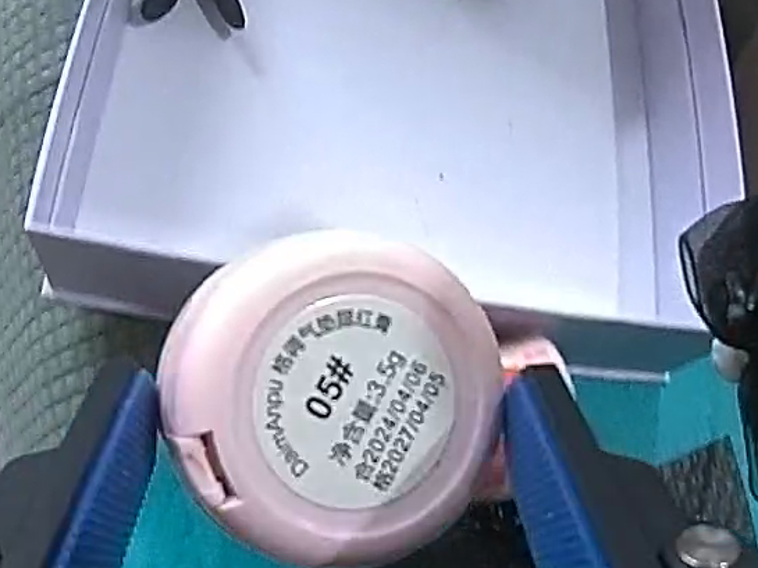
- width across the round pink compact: 4.8 cm
